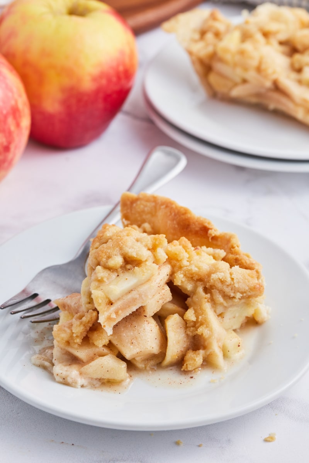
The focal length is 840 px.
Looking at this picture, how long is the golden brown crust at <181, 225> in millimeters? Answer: 87
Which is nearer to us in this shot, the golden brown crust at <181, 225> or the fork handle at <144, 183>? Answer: golden brown crust
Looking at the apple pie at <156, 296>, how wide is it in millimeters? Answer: 96
